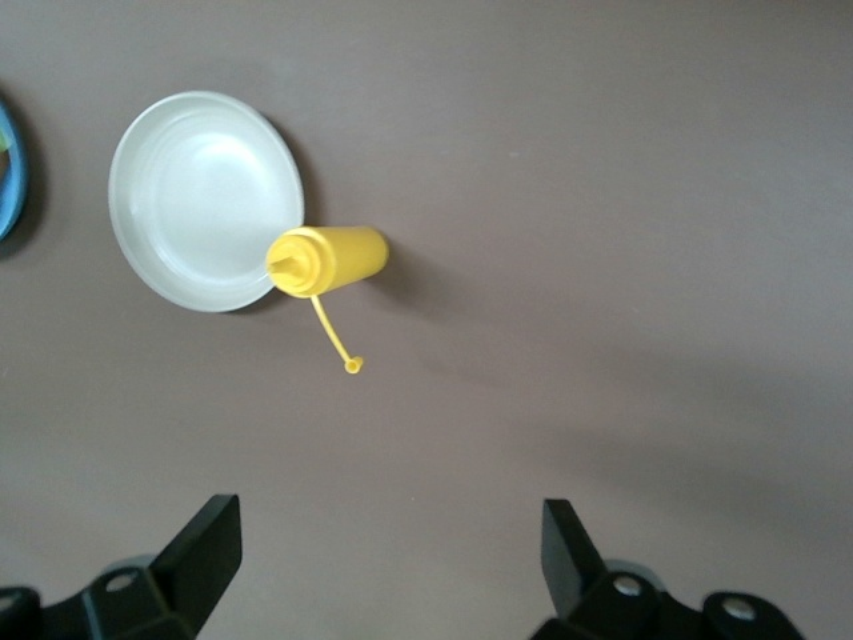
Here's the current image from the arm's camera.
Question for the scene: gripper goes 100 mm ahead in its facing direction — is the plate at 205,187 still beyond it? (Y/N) Y
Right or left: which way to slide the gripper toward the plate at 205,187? Hmm, left.
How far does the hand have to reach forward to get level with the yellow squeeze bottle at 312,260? About 7.1 in.
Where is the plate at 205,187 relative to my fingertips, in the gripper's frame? The fingertips will meet the plate at 205,187 after a gripper-frame move of 7.9 in to the left, 5.9 in up and 13.7 in forward.
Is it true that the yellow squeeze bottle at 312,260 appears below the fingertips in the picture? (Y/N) N.
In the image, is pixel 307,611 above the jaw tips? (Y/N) N.
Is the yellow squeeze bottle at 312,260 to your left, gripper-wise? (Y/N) Y
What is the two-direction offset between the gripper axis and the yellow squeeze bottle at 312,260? You'd move 2.5 in to the left and 3.1 in up.
